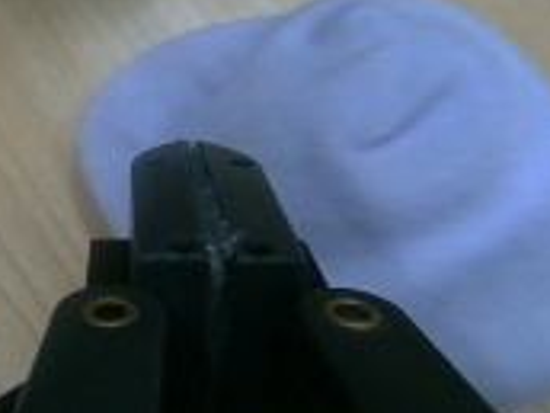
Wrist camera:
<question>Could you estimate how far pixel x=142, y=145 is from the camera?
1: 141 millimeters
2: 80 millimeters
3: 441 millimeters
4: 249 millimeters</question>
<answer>1</answer>
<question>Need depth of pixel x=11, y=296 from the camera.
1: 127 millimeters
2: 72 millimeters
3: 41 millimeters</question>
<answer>1</answer>
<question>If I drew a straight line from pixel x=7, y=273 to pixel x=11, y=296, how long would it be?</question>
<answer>4 millimeters</answer>
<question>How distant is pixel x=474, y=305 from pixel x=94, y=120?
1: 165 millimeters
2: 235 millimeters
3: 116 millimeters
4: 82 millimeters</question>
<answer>4</answer>
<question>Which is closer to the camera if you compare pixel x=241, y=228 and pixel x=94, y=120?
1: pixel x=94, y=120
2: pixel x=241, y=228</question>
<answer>2</answer>
